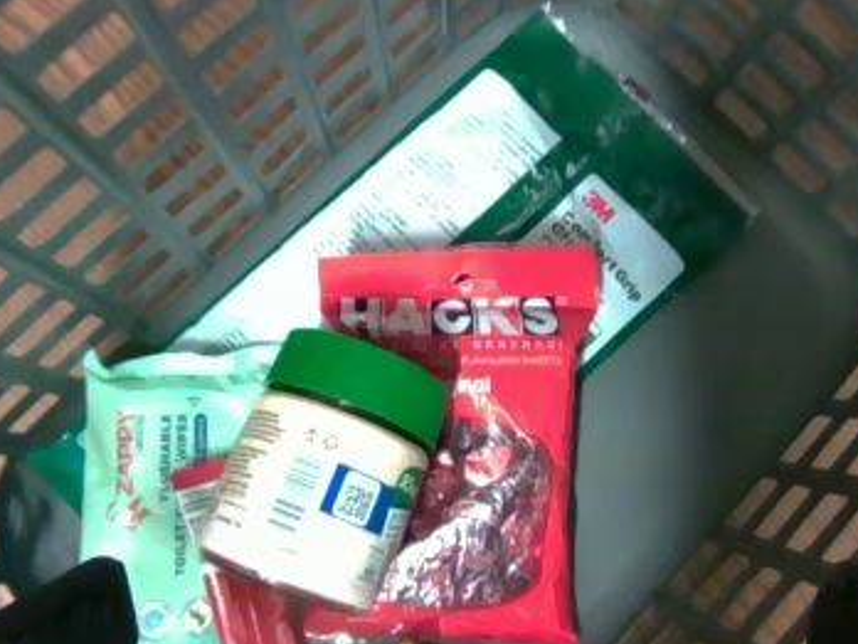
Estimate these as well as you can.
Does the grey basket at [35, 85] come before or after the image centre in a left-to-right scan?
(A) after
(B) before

(B) before

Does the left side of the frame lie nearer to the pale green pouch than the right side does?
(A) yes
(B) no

(A) yes

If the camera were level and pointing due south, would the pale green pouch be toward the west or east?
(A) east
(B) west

(A) east

